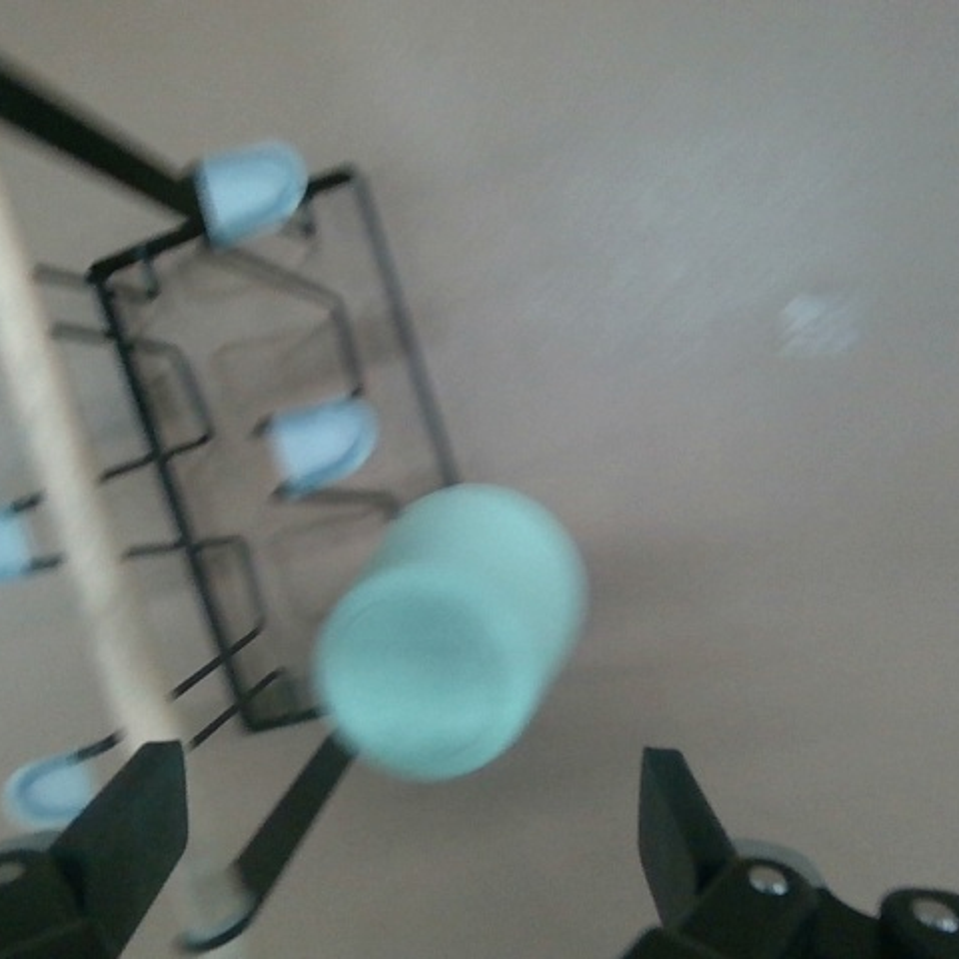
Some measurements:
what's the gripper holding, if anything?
Nothing, there's no object between the jaws.
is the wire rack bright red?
No, the wire rack is black.
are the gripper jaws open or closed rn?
open
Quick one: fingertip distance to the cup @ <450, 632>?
roughly 4.4 centimetres
